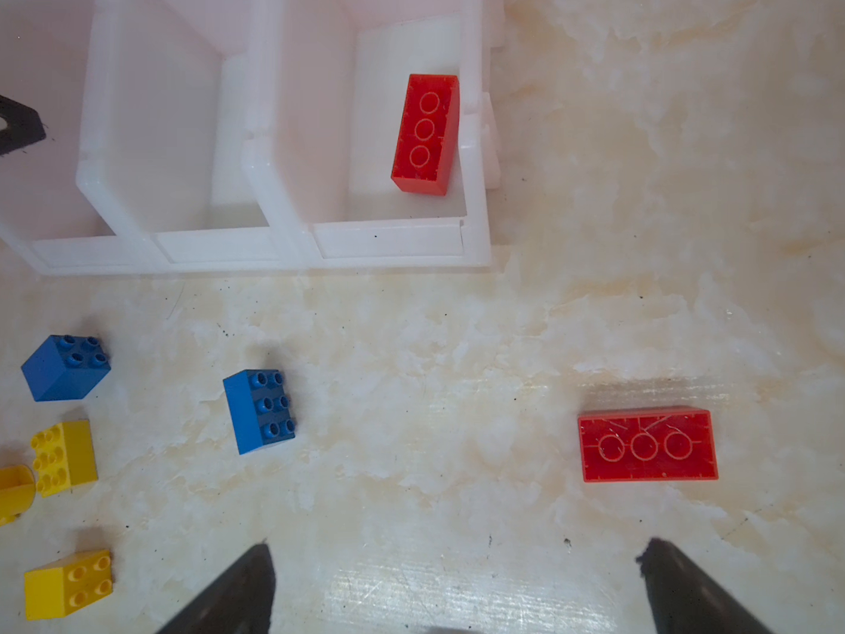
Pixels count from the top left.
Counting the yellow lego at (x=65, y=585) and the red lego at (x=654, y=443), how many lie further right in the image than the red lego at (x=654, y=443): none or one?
None
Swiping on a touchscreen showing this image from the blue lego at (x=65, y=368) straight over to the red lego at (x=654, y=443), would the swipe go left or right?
Right
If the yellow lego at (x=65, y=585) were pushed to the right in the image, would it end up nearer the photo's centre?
Yes
